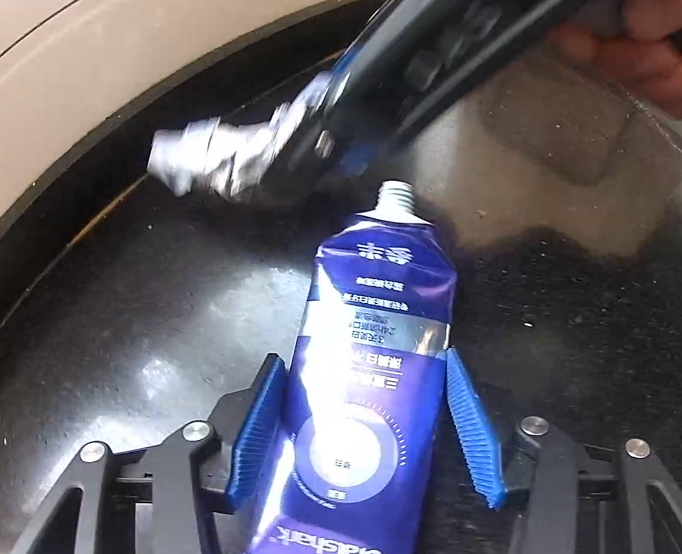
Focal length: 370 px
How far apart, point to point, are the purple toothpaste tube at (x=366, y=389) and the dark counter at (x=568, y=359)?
8.5 cm

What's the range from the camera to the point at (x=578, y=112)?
20.3 cm

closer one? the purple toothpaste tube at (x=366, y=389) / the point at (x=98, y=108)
the purple toothpaste tube at (x=366, y=389)

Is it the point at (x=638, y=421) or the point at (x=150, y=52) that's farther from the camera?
the point at (x=150, y=52)

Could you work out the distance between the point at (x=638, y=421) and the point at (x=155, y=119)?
27.6 cm

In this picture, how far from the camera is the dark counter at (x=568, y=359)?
12.4 cm

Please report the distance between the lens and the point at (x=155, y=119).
17.0 cm

